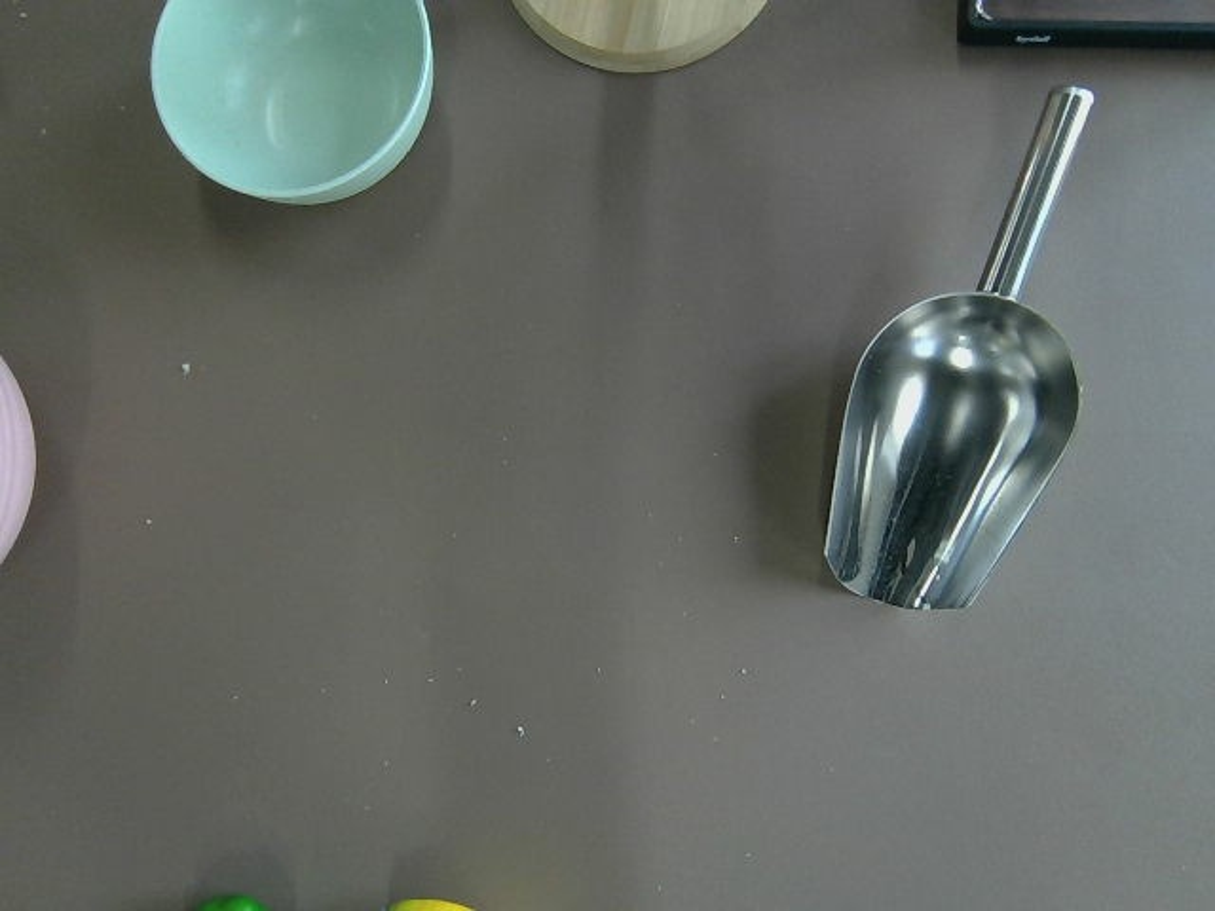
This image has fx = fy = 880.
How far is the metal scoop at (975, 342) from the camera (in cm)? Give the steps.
Real span ~ 8.2 cm
Endpoints: (908, 309), (1079, 395)
Span in the image = sqrt((1079 - 908)**2 + (395 - 309)**2) = 191 px
Distance from the camera = focal length * real span / span in the image = 880 * 8.2 / 191 = 37.8 cm
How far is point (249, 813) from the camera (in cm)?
44.2
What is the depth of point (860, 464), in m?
0.40
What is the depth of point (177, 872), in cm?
44.3
